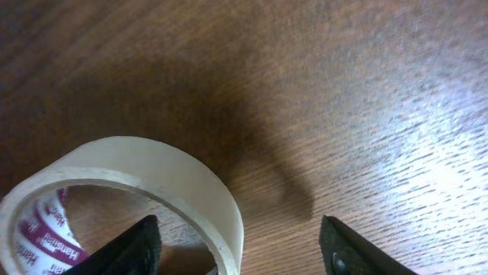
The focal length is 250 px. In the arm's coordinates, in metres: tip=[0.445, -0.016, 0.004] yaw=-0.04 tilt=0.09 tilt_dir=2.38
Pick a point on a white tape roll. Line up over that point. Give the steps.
White tape roll: pixel (134, 164)
Where the gripper would land: (241, 227)
Offset right in the image ~ -0.035 m
Offset up in the image ~ 0.029 m
Image right, in the arm's axes = (cos(yaw), sin(yaw)) = (cos(-0.04), sin(-0.04)) = (0.999, -0.040)
Image up, in the arm's axes = (-sin(yaw), cos(yaw)) = (0.040, 0.999)
Move = offset right * image right + offset up * image up = -0.035 * (0.999, -0.040) + 0.029 * (0.040, 0.999) = (-0.034, 0.030) m
Goal = tip + move = (0.445, -0.016) + (-0.034, 0.030) = (0.411, 0.014) m
Length of the move = sqrt((-0.034)**2 + 0.030**2) = 0.045 m
Lined up before the move (within 0.02 m)? 0.045 >= 0.02, so no
